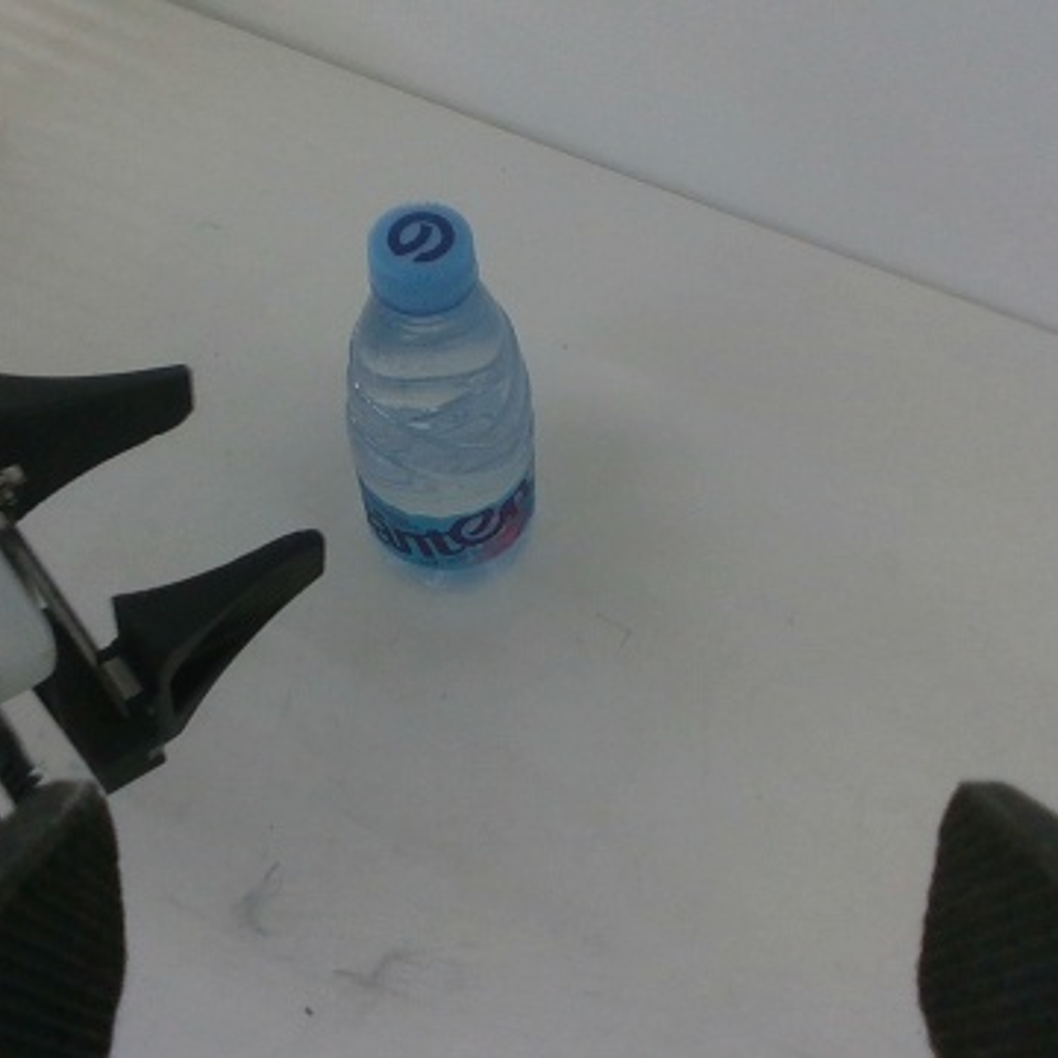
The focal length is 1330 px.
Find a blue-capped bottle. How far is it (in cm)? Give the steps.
Location: (442, 398)
Opposite edges: (348, 386), (530, 386)
Span in pixels = 530 - 348 = 182 px
Actual span: about 5.9 cm
Depth = focal length * actual span / span in pixels = 1330 * 5.9 / 182 = 43.1 cm
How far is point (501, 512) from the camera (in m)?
0.46
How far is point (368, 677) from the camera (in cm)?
49.7
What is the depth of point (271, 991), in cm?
43.9
